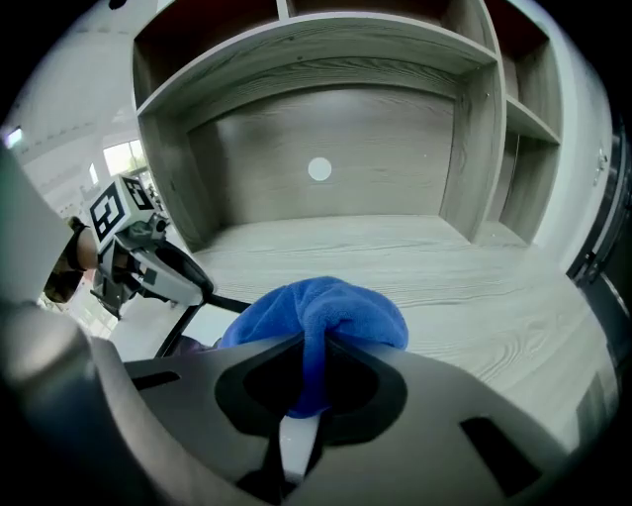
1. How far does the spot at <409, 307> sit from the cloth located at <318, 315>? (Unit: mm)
111 millimetres
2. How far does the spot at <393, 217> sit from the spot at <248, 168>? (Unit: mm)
355 millimetres
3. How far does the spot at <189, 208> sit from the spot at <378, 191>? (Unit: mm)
447 millimetres
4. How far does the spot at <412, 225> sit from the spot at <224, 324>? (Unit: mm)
367 millimetres
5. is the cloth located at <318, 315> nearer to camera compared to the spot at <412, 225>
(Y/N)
Y
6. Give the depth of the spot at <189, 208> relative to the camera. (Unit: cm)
28.8 centimetres
